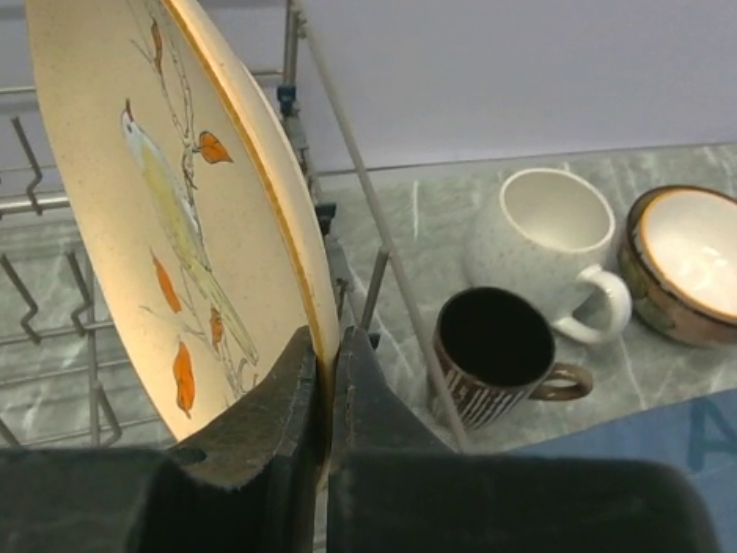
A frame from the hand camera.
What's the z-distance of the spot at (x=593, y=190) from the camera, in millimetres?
429 millimetres

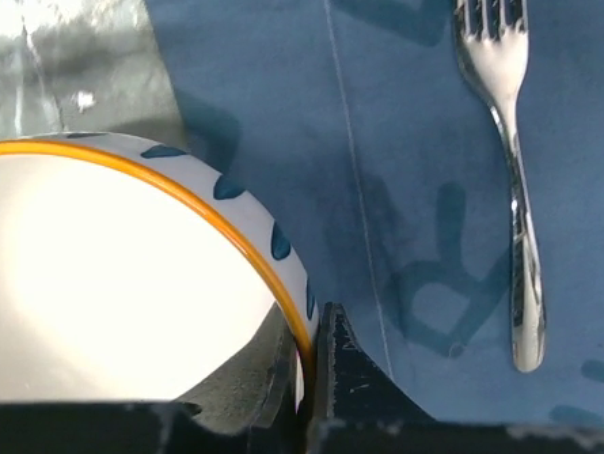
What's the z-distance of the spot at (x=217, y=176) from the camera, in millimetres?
133 millimetres

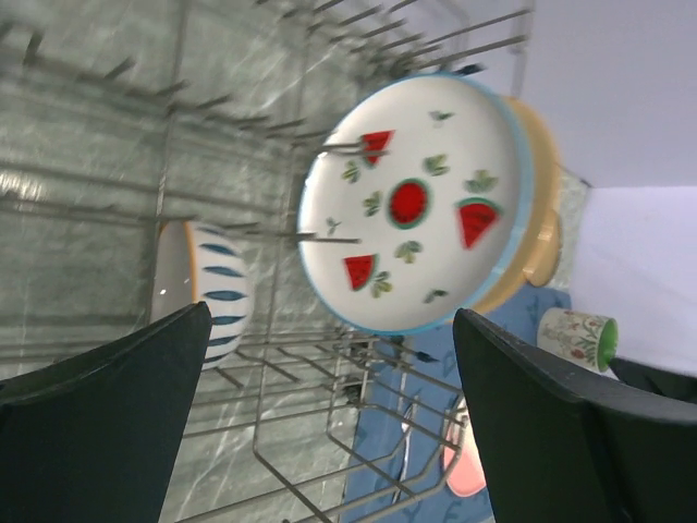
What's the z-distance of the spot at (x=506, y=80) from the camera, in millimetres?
560 millimetres

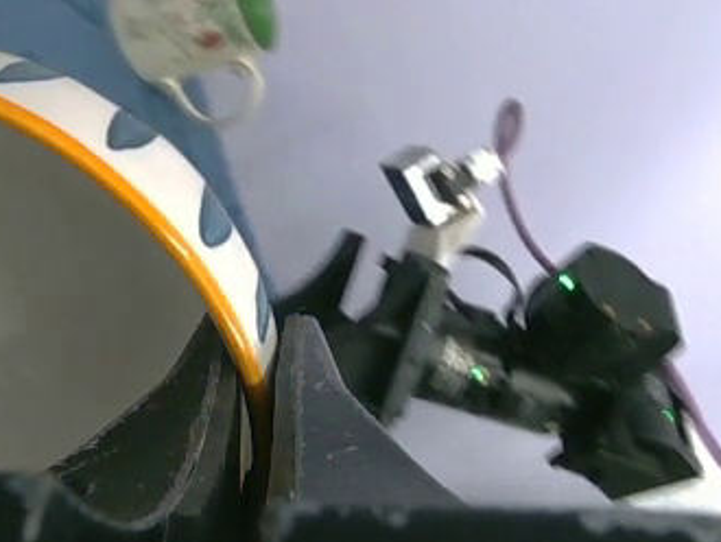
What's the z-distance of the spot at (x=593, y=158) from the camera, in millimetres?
822 millimetres

